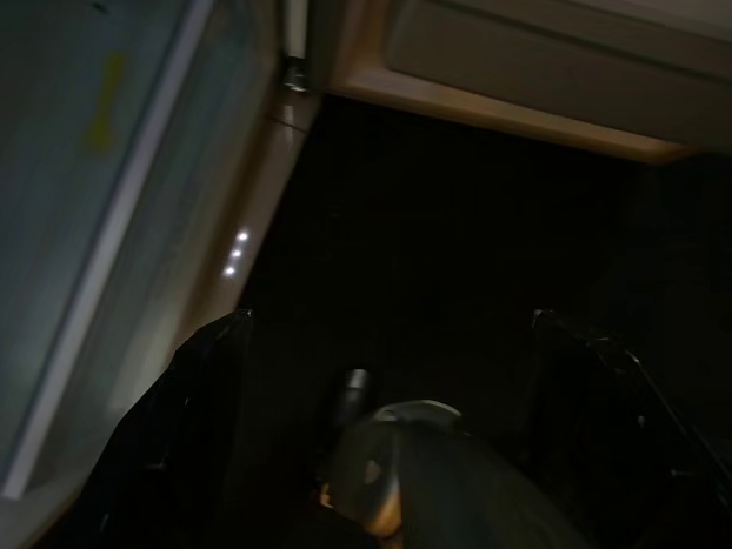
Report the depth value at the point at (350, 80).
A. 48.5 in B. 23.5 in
B

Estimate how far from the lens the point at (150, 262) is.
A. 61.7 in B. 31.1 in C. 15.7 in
C

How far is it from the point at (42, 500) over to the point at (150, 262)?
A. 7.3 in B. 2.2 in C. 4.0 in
A

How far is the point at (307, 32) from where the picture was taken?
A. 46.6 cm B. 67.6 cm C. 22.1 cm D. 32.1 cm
A

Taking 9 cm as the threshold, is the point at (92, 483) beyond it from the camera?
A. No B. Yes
A

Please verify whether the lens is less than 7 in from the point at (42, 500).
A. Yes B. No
B

